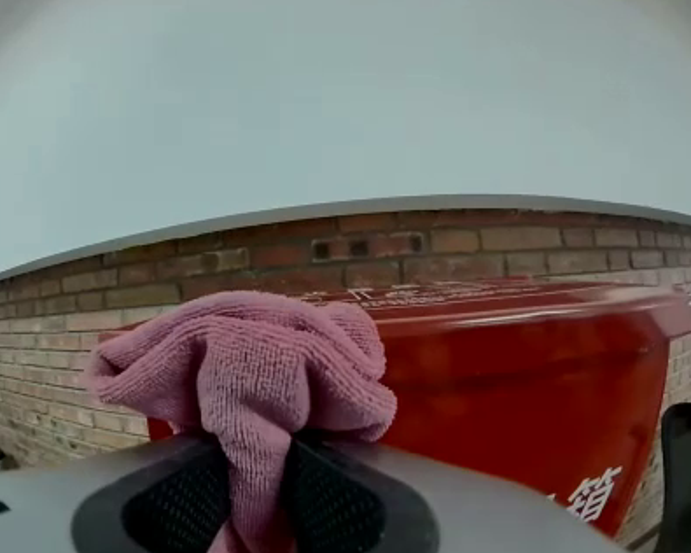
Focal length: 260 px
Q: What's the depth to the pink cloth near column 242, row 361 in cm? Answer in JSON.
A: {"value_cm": 6.8}
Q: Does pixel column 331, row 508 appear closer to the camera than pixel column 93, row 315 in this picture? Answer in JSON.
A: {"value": true}
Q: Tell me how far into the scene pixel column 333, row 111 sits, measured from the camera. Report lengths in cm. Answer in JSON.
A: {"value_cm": 42.7}
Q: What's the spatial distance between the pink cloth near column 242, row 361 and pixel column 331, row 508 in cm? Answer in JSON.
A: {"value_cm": 5.3}
